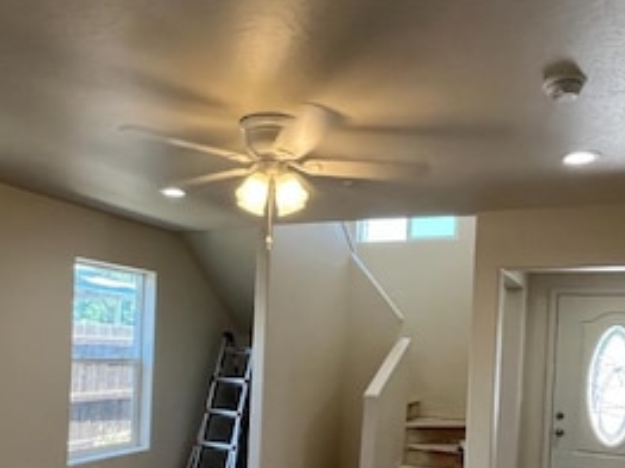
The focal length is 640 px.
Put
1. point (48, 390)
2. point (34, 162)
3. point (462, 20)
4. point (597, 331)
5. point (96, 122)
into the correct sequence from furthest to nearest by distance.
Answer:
1. point (597, 331)
2. point (48, 390)
3. point (34, 162)
4. point (96, 122)
5. point (462, 20)

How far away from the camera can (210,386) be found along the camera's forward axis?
5680 mm

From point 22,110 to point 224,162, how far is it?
1.00 meters

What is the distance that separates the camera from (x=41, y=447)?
13.2 ft

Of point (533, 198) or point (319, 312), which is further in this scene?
point (319, 312)

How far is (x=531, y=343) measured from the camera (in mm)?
5276

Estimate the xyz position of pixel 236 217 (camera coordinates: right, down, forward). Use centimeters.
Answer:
(-57, -8, 477)

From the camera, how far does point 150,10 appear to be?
1869mm

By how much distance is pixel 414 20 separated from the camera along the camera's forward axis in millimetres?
1875

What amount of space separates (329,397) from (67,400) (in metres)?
2.63

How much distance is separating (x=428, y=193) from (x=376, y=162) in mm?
680

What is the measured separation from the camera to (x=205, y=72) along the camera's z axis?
2.24m

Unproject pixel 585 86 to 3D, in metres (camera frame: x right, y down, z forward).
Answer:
(0.89, -0.45, 2.26)

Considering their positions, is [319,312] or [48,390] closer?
[48,390]

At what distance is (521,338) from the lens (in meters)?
5.10

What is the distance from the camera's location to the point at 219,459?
567 centimetres

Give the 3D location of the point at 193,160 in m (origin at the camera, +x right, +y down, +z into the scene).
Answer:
(-0.59, -0.33, 3.26)

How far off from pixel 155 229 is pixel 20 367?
1.63m

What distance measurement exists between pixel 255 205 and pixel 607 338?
3590 mm

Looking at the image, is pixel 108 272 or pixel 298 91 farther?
pixel 108 272

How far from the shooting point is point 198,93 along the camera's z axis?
242 cm

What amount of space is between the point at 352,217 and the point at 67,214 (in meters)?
1.92

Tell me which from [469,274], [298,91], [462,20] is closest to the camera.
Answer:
[462,20]
